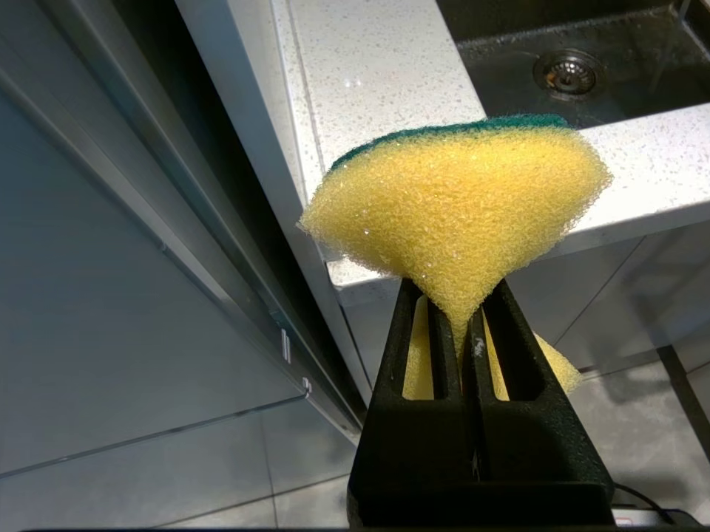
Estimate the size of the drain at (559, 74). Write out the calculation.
Actual size ~ 10.2 cm
Opposite edges: (534, 74), (599, 74)
Size in the image = 599 - 534 = 65 px
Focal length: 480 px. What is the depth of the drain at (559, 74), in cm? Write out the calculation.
Distance from the camera = focal length * actual size / size in the image = 480 * 10.2 / 65 = 75.3 cm
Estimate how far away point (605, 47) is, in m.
0.770
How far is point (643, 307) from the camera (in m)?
0.703
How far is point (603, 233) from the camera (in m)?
0.386
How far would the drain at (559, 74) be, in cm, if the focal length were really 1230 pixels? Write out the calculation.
Distance from the camera = focal length * actual size / size in the image = 1230 * 10.2 / 65 = 193.0 cm
